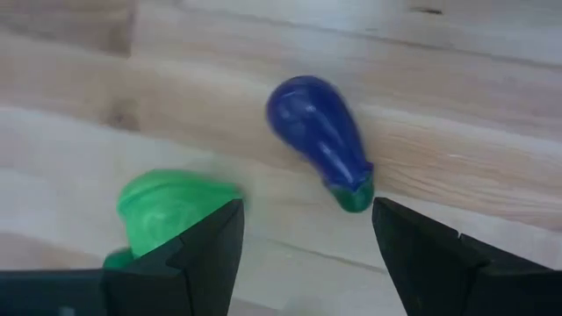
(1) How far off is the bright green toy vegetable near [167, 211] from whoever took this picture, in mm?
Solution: around 129 mm
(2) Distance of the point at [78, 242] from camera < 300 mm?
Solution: yes
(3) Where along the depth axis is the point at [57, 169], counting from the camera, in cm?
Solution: around 18.5 cm
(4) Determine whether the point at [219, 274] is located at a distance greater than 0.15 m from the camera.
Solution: no
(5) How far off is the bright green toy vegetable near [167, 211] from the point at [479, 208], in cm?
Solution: around 15.8 cm
